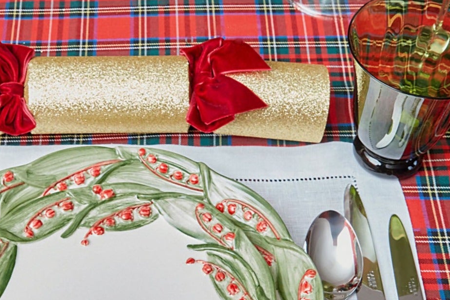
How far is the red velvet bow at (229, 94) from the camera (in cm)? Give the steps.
Opposite edges: (213, 38), (213, 131)
Physical size: about 9.4 cm
Apparent size = 131 - 38 = 93 px
Focal length: about 770 px
Distance from the camera = focal length * physical size / apparent size = 770 * 9.4 / 93 = 77.8 cm
